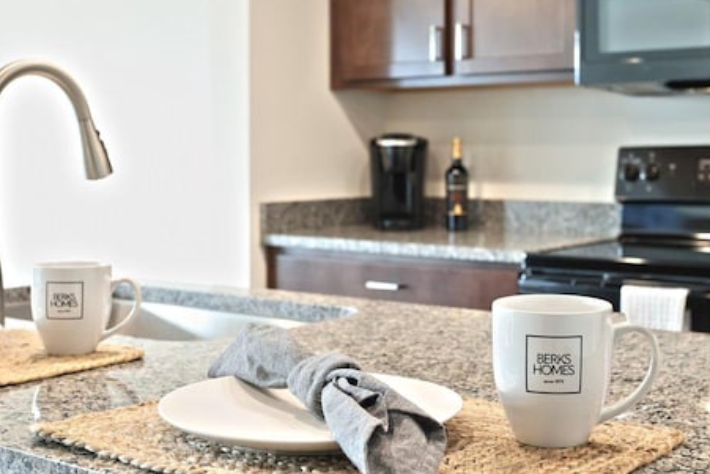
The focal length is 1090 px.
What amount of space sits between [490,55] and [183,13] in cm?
111

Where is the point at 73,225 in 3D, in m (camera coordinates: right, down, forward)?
(-1.09, -0.04, 4.27)

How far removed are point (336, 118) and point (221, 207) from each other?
0.53m

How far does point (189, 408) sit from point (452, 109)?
2959mm

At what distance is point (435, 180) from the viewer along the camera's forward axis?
389 centimetres

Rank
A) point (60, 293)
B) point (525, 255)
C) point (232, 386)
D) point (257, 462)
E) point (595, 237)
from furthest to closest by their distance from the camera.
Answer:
point (595, 237)
point (525, 255)
point (60, 293)
point (232, 386)
point (257, 462)

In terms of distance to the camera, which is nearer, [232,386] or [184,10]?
[232,386]

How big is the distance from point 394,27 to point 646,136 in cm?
88

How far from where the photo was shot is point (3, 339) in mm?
1467

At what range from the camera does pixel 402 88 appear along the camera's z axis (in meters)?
3.63

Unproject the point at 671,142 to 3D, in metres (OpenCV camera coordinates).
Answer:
(0.98, -0.29, 3.33)

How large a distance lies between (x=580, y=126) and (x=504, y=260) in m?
0.76

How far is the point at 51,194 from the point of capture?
434 centimetres

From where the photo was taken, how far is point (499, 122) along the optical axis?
3.71m

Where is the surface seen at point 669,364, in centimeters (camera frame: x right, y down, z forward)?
(38, 15, 129)

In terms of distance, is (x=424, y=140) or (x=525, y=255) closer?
(x=525, y=255)

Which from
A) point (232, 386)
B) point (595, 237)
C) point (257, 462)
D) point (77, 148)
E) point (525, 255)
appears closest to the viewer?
point (257, 462)

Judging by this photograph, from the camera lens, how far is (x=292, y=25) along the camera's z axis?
3569 mm

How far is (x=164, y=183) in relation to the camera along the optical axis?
12.6ft

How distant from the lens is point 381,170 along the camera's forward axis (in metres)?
3.69

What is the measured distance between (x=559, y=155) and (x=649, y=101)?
351 millimetres

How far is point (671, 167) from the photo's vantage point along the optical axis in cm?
326

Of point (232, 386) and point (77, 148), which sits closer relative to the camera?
point (232, 386)
